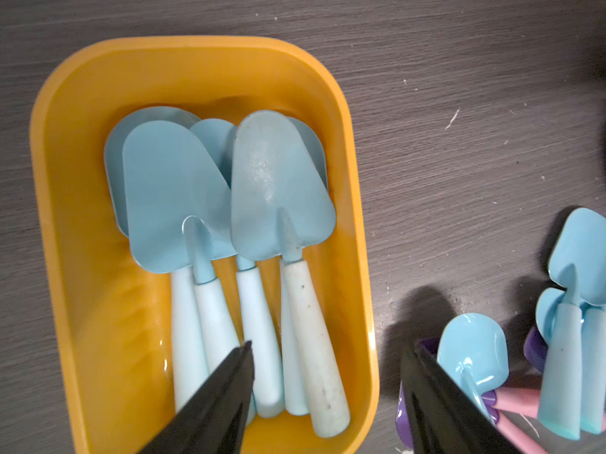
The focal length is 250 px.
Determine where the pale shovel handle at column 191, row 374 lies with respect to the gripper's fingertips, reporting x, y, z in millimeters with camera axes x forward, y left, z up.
[72, 87, -46]
